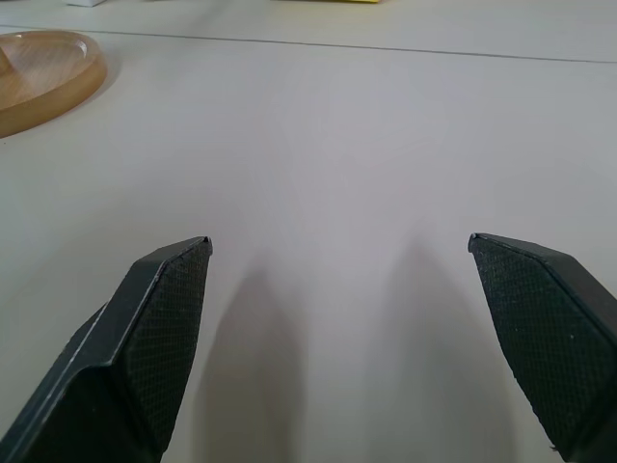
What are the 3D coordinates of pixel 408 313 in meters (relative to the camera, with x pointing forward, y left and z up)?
(0.115, -0.032, -0.025)

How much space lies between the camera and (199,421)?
0.315 ft

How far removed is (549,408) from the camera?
2.71 inches

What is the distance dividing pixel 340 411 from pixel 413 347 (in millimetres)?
27

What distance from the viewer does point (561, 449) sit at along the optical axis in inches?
2.59

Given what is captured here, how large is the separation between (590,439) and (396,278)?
6.9 centimetres

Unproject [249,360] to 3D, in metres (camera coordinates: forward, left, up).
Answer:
(0.108, 0.015, -0.037)

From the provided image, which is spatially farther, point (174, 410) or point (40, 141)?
point (40, 141)

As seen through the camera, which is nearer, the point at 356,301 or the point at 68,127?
the point at 356,301

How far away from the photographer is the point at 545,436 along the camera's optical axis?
8.7 centimetres

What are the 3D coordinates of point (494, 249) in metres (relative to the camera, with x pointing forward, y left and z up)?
(0.089, -0.045, -0.004)

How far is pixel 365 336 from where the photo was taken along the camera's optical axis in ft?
0.366

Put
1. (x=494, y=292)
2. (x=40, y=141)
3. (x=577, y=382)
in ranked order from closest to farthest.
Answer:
(x=577, y=382)
(x=494, y=292)
(x=40, y=141)

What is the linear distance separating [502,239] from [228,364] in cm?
7.9

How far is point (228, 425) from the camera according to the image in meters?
0.096

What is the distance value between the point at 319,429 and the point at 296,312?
0.035m

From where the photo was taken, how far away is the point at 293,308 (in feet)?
0.391

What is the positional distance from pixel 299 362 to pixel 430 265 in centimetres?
5.5

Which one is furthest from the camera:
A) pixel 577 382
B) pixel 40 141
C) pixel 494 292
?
pixel 40 141

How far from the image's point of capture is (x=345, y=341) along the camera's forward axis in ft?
0.363

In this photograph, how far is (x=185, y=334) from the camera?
0.260 ft

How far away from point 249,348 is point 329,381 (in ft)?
0.081

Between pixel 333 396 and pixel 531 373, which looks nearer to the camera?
pixel 531 373
